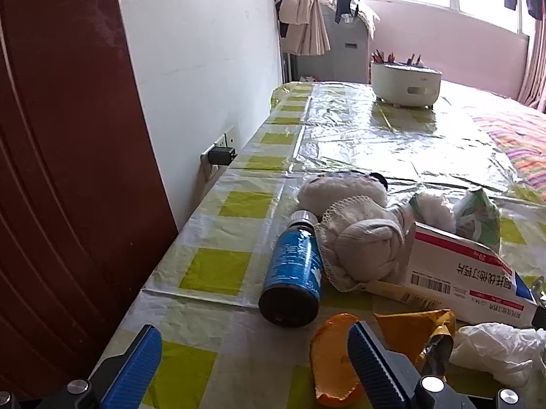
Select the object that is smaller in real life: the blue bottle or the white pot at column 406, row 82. blue bottle
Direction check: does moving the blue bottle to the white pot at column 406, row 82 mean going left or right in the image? right
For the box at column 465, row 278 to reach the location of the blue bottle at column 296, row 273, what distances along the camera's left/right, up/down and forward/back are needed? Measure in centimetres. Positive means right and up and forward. -13.7, +0.7, +0.8
